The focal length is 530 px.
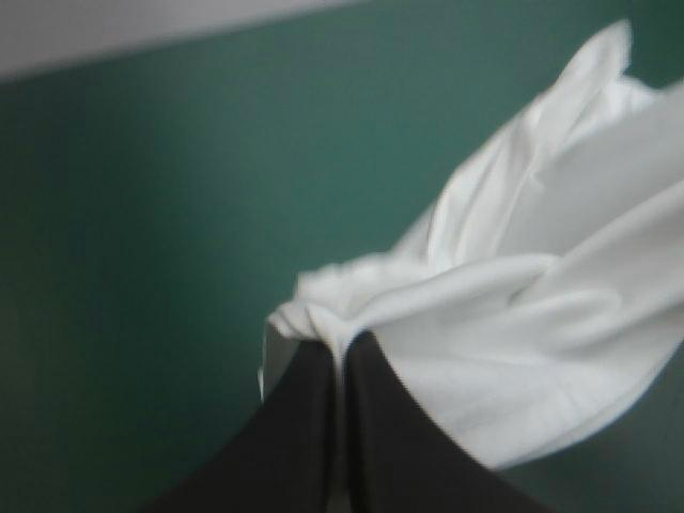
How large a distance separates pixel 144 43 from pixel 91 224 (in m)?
0.248

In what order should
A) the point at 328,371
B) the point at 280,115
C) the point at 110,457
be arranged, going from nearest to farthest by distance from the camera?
the point at 328,371 < the point at 110,457 < the point at 280,115

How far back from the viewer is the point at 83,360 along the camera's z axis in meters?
0.441

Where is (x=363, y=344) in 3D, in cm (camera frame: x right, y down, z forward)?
(0.5, 2.3, 10.7)

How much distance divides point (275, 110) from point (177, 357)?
282 mm

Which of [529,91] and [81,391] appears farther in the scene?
[529,91]

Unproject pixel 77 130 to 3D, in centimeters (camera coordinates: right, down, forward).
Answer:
(-27.1, -10.4, 55.6)

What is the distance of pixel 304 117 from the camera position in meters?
0.577

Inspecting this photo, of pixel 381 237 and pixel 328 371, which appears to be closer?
pixel 328 371

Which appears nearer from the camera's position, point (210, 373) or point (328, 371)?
point (328, 371)

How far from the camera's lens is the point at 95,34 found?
60.7cm

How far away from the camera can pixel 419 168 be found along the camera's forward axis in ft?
1.805

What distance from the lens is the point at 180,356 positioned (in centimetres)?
44.5

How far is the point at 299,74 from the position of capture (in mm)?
609

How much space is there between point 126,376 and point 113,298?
0.072 meters

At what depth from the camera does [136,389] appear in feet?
1.413

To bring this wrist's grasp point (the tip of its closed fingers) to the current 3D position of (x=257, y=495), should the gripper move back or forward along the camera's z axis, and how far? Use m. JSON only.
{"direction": "back", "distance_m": 0.059}

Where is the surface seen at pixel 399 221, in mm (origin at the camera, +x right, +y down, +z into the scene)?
(60, -8, 518)

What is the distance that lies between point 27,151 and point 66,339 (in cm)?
21.4

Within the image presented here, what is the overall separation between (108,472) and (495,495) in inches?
16.43

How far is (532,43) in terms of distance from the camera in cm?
64.9

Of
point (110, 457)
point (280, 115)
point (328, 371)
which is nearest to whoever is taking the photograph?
point (328, 371)

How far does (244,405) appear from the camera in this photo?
1.400ft

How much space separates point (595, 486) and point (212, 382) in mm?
304

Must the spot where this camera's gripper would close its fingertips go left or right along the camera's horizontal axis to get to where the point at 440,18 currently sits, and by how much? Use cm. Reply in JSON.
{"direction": "right", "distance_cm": 12.8}

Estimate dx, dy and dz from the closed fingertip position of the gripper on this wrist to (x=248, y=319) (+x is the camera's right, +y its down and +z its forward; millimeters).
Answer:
(-80, 46, 343)

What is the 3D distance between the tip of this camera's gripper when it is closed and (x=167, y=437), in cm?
34.8
